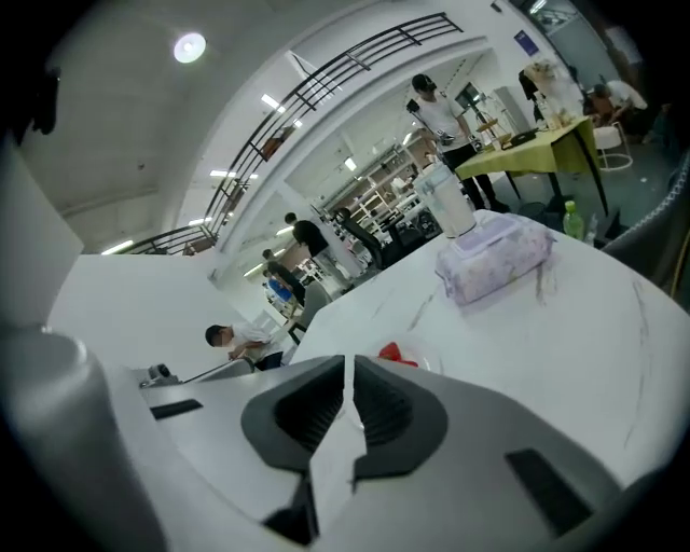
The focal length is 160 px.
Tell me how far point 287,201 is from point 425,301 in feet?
10.457

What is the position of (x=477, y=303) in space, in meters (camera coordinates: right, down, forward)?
(0.187, 0.040, 0.201)

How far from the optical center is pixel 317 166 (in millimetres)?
3129

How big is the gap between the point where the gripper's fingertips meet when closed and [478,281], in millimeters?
213

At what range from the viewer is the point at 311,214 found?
2863 millimetres

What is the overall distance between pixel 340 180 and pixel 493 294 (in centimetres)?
507.7

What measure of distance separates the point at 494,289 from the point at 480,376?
132 millimetres

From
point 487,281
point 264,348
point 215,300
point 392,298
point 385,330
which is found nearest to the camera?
point 487,281

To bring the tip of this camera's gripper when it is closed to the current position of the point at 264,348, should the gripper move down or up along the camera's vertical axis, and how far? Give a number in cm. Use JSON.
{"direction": "down", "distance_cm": 57.9}

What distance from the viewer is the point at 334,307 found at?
0.596 m

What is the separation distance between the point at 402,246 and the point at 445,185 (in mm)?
1186

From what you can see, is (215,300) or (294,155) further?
(294,155)

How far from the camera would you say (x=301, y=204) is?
2808 millimetres

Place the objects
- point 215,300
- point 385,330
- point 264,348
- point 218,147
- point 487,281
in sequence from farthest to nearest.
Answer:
point 218,147, point 215,300, point 264,348, point 385,330, point 487,281

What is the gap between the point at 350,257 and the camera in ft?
10.116

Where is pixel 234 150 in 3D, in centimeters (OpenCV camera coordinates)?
(-368.1, -406.2, 384.2)

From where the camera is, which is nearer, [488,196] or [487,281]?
[487,281]

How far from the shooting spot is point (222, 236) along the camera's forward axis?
323.3 centimetres

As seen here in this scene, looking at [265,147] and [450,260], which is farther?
[265,147]

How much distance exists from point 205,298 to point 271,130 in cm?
335.1

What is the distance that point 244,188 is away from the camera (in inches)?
122.30

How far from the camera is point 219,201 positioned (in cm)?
320.2

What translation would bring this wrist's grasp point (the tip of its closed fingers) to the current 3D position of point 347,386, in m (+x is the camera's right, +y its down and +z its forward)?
(0.005, 0.136, 0.142)

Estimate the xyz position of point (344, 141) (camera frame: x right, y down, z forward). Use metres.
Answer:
(-0.089, -2.806, 2.842)

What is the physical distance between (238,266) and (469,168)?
5.805 m

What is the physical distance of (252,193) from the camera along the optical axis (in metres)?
2.719

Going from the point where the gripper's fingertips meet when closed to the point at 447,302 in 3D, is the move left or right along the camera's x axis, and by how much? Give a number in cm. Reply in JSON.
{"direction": "right", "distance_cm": 17.3}
